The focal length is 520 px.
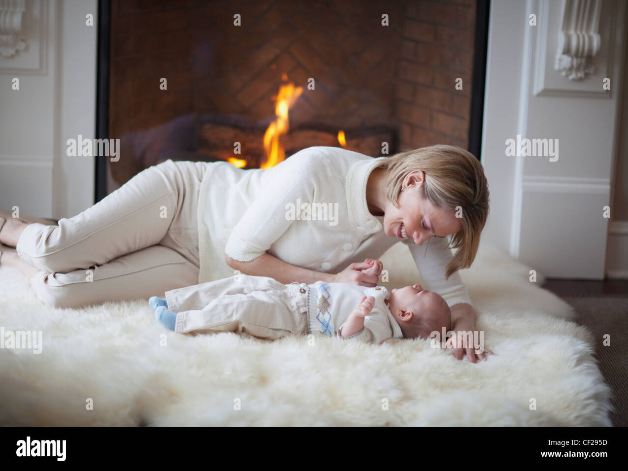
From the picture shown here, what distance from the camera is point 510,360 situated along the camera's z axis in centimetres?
110

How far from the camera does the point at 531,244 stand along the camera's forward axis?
2336mm

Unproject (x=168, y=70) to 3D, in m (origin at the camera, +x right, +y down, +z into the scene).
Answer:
(-0.70, -0.79, 2.51)

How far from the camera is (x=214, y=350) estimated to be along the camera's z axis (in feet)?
3.46

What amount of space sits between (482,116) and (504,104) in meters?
0.11

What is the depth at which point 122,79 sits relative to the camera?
7.93 ft

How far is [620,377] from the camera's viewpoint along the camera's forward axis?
1223 millimetres

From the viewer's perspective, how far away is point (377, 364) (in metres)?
1.02

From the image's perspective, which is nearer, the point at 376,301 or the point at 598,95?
the point at 376,301

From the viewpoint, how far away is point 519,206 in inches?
92.0

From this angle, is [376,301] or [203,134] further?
[203,134]

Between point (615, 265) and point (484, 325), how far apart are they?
56.3 inches

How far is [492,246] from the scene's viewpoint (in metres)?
2.33

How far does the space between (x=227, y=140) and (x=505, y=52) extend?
1345 mm

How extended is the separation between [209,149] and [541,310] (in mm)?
1688

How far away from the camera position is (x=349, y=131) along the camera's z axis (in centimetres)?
257

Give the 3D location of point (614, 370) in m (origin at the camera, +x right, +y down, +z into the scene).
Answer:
(0.72, 0.33, 1.26)

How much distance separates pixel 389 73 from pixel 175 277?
1603mm

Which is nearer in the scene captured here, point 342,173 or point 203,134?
point 342,173

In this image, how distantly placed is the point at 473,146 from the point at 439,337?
1.43 meters

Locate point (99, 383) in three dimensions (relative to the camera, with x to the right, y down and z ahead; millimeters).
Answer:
(-362, 250, 880)
